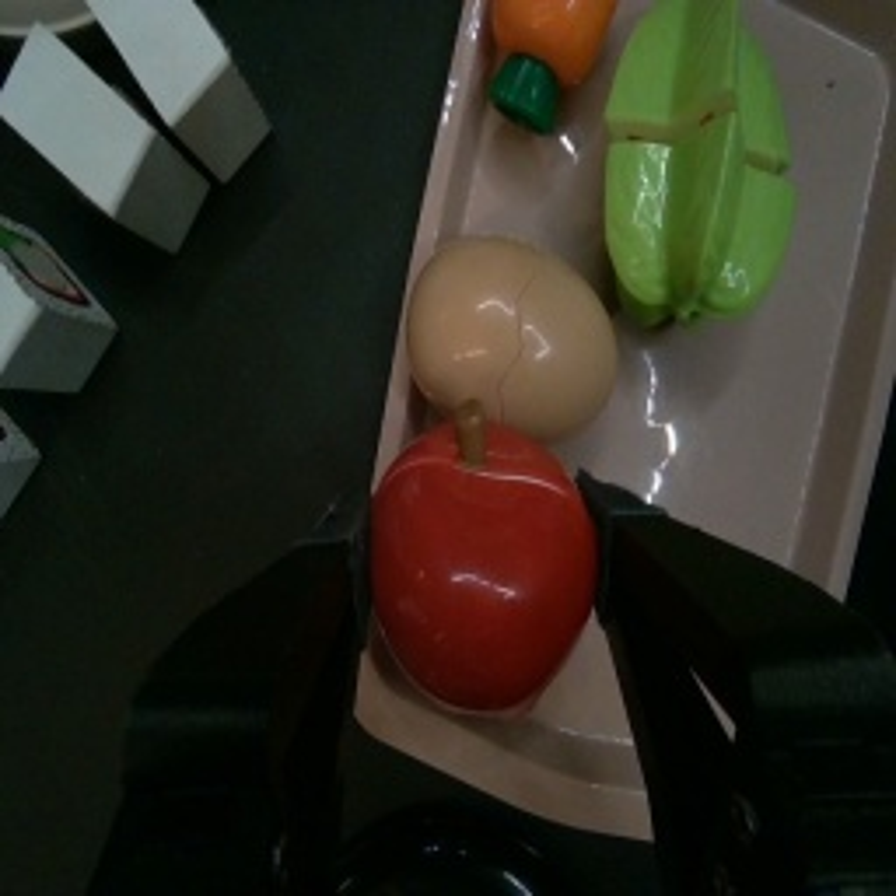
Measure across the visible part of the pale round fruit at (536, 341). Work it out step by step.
Real size ≈ 5.5 cm
Endpoints: (407, 306), (613, 363)
Size in the image = √((613 − 407)² + (363 − 306)²) = 214 px
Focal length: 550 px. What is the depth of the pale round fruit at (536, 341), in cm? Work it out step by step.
Depth = focal length × real size / size in the image = 550 × 5.5 / 214 = 14.1 cm
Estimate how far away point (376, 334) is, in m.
0.178
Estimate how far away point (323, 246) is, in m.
0.178
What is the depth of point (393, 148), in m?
0.178
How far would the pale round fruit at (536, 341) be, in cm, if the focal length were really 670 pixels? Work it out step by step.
Depth = focal length × real size / size in the image = 670 × 5.5 / 214 = 17.2 cm
